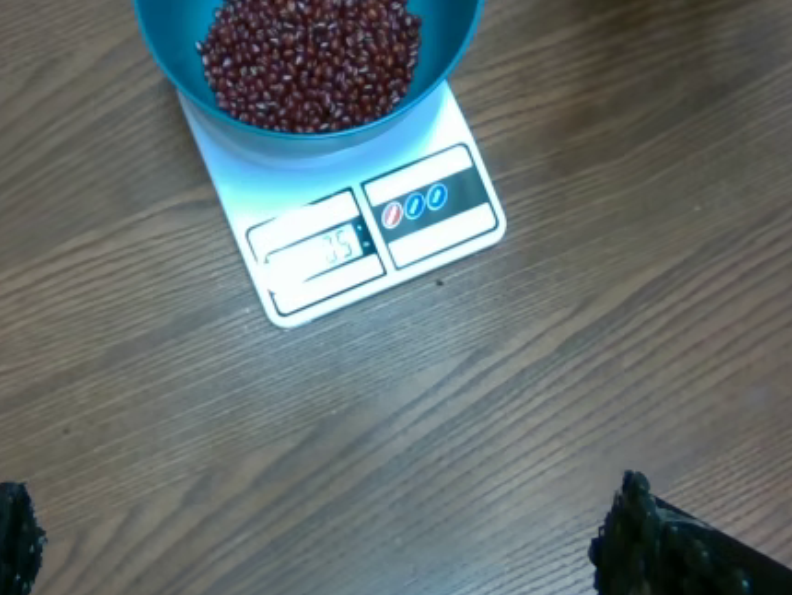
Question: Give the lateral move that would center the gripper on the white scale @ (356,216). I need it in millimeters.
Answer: For the white scale @ (356,216): 15 millimeters right.

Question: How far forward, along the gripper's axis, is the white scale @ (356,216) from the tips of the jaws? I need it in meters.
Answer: Approximately 0.269 meters.

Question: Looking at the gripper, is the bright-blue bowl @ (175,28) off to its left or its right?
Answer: From what I can see, left.

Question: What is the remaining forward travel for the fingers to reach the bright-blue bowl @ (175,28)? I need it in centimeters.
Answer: About 27.6 centimeters.

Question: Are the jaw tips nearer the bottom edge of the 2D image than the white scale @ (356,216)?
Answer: Yes.

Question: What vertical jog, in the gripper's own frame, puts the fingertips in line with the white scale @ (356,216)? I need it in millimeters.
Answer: It's 35 millimeters down in the gripper's frame.

